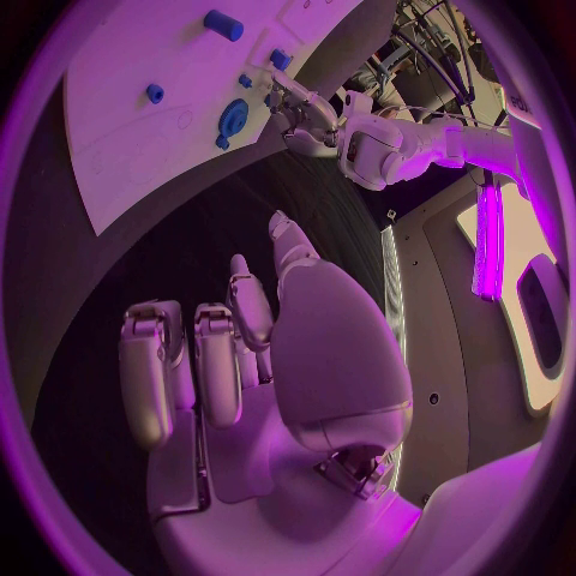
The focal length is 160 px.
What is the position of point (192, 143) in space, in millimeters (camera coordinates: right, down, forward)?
(-140, -178, 187)

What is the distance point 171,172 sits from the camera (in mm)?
189

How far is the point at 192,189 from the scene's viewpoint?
300 mm

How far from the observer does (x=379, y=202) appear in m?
2.279

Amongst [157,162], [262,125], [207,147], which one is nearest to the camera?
[157,162]

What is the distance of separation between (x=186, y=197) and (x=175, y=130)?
6.84 inches

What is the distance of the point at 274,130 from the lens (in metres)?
0.406

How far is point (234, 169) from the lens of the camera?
1.361ft

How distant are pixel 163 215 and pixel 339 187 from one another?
2.018 m

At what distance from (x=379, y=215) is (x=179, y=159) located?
2957 millimetres

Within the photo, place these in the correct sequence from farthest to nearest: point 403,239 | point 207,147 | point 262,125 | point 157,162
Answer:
1. point 403,239
2. point 262,125
3. point 207,147
4. point 157,162

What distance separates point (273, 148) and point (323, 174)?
1355 mm

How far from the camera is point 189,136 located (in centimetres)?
16.9

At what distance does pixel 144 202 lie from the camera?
0.184 m

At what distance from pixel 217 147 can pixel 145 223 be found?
6.90 inches

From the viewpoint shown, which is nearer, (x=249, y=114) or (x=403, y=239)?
(x=249, y=114)

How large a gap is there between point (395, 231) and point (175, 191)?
2.897 m

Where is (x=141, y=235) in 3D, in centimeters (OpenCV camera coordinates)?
(-26.0, -7.6, 22.0)

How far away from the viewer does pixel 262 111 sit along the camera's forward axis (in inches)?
10.45

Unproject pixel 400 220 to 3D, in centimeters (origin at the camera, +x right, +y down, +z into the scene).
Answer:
(198.8, -92.7, 225.2)

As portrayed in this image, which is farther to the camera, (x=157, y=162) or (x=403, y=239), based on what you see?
(x=403, y=239)

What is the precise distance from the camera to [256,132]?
0.322 meters
